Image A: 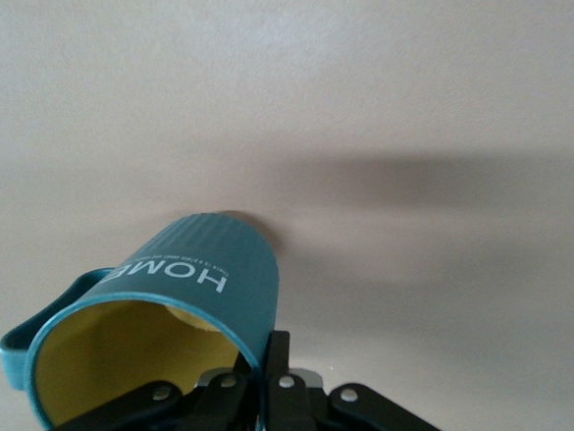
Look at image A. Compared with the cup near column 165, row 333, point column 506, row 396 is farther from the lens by 1.8 inches.
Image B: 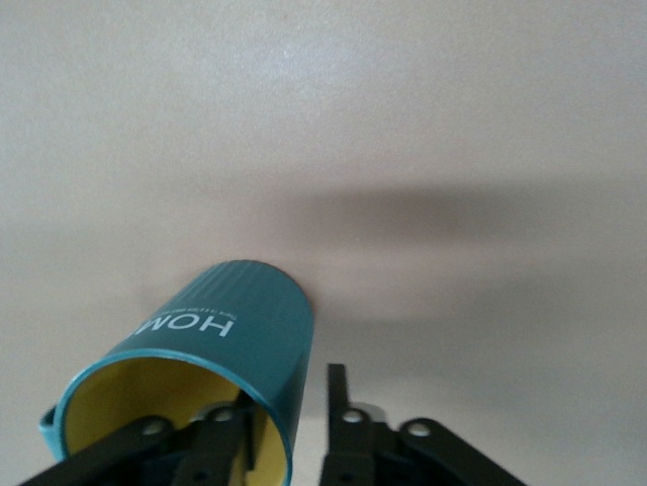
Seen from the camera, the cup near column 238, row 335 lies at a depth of 5.6 inches.
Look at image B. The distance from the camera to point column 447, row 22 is 6.9 inches.
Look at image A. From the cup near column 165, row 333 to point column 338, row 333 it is 4.3 inches.
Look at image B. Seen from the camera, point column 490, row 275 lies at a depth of 8.1 inches.
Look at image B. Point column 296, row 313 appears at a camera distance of 7.5 inches.
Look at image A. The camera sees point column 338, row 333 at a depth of 9.7 inches.
